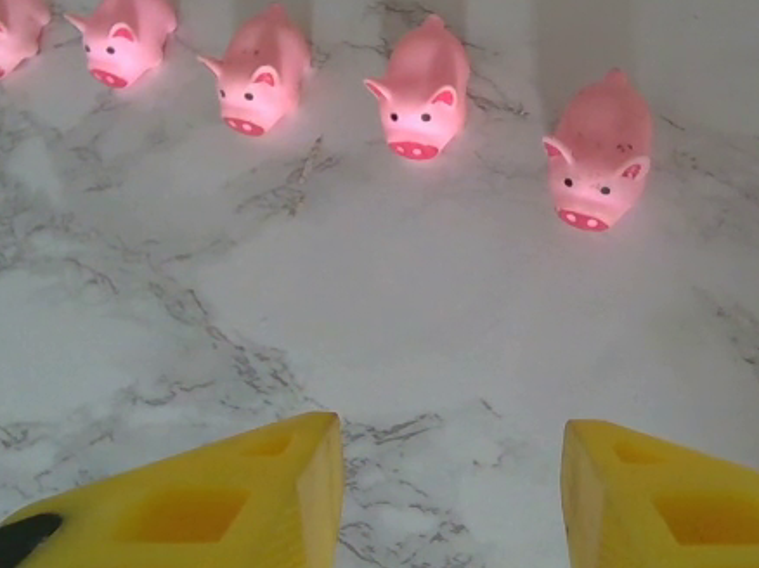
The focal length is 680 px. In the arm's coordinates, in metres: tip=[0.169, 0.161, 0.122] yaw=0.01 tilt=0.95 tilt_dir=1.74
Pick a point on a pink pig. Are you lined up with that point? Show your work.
Pink pig: pixel (421, 89)
Spot straight below the gripper: (540, 508)
Offset right in the image ≈ -0.030 m
Offset up in the image ≈ 0.127 m
Image right, in the arm's axes = (cos(yaw), sin(yaw)) = (cos(0.01), sin(0.01)) = (1.000, 0.010)
Image up, in the arm's axes = (-sin(yaw), cos(yaw)) = (-0.010, 1.000)
Move = offset right * image right + offset up * image up = -0.030 * (1.000, 0.010) + 0.127 * (-0.010, 1.000) = (-0.031, 0.127) m
New position = tip + move = (0.169, 0.161) + (-0.031, 0.127) = (0.138, 0.288) m
Distance to move = sqrt((-0.031)^2 + 0.127^2) = 0.131 m
Lined up (within 0.02 m)? 0.131 >= 0.02, so no
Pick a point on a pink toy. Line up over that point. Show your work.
Pink toy: pixel (598, 148)
Spot straight below the gripper: (540, 508)
Offset right in the image ≈ 0.026 m
Offset up in the image ≈ 0.098 m
Image right, in the arm's axes = (cos(yaw), sin(yaw)) = (cos(0.01), sin(0.01)) = (1.000, 0.010)
Image up, in the arm's axes = (-sin(yaw), cos(yaw)) = (-0.010, 1.000)
Move = offset right * image right + offset up * image up = 0.026 * (1.000, 0.010) + 0.098 * (-0.010, 1.000) = (0.025, 0.098) m
New position = tip + move = (0.169, 0.161) + (0.025, 0.098) = (0.194, 0.259) m
Distance to move = sqrt(0.025^2 + 0.098^2) = 0.101 m
Lined up before moving (within 0.02 m)? 0.101 >= 0.02, so no
